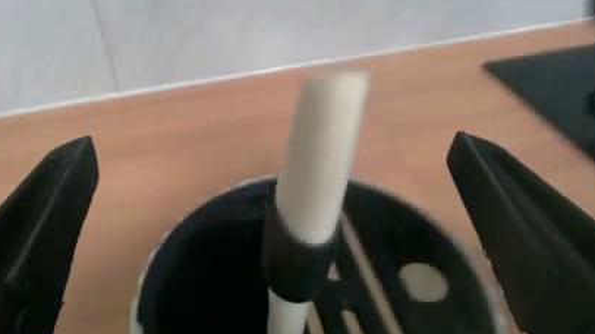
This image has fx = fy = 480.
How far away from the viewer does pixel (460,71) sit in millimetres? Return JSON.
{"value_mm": 729}
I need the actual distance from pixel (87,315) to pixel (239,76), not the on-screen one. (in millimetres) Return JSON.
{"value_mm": 406}
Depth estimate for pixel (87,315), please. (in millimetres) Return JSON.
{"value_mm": 383}
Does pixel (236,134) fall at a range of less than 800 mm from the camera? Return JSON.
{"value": true}
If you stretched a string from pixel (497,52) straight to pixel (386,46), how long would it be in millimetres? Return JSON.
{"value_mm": 169}
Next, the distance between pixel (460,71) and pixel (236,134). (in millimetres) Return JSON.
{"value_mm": 358}
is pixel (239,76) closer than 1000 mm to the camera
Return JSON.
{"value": true}
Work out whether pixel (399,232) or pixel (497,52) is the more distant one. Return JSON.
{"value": "pixel (497,52)"}
